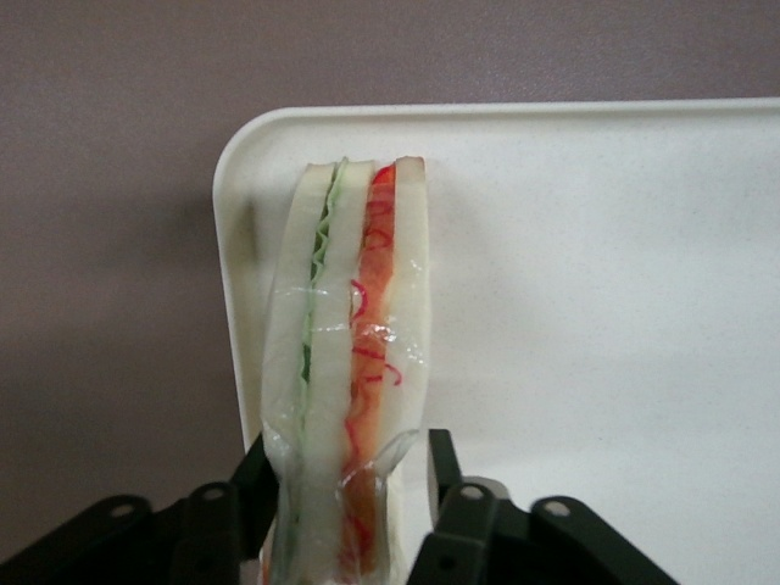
**To grab the tray seen at 605,234, do I steer left or right? Tell me briefly.**
Easy: right.

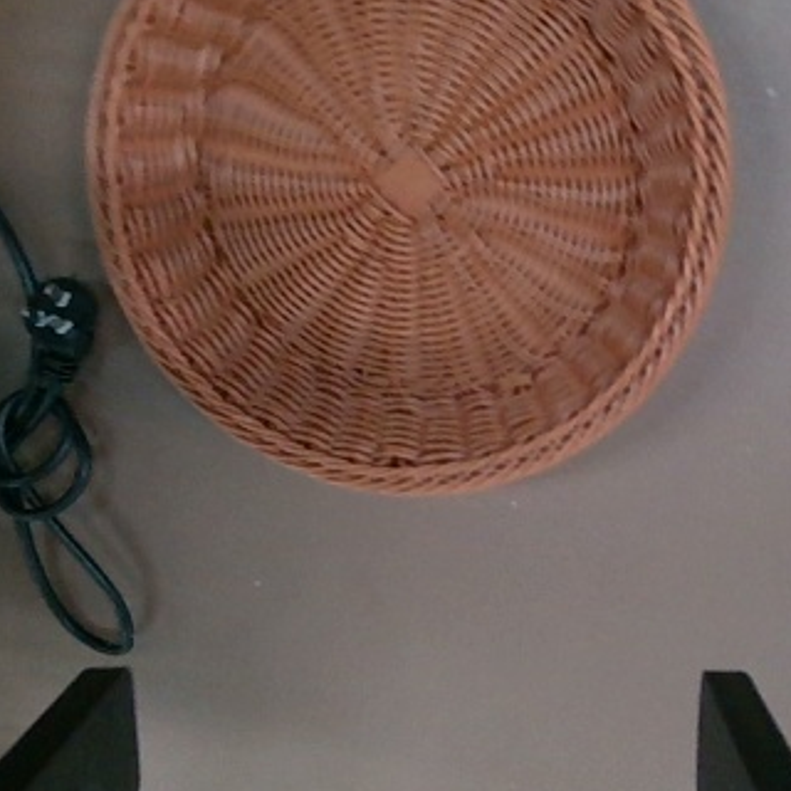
**To grab the round reddish-brown basket seen at 409,149, do I steer left or right? Tell me briefly.**
Easy: left.

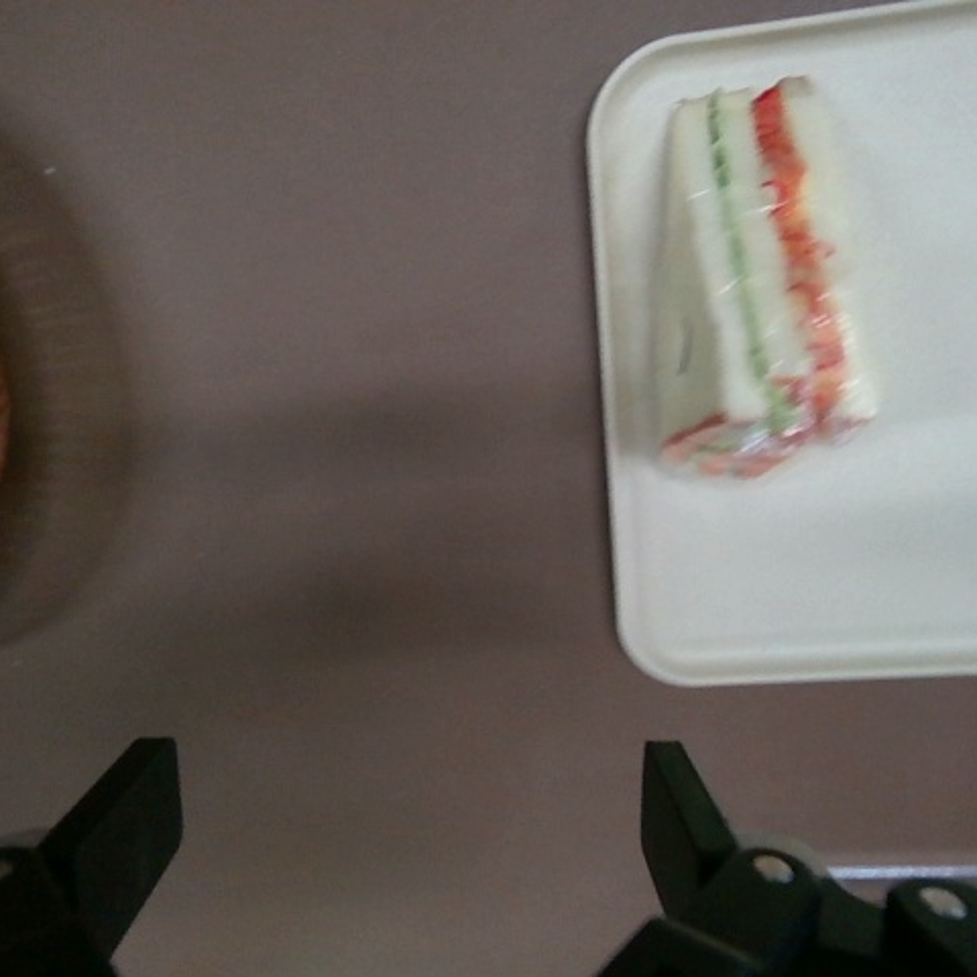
**To grab the tray seen at 947,544, do I steer left or right? Tell me briefly.**
Easy: right.

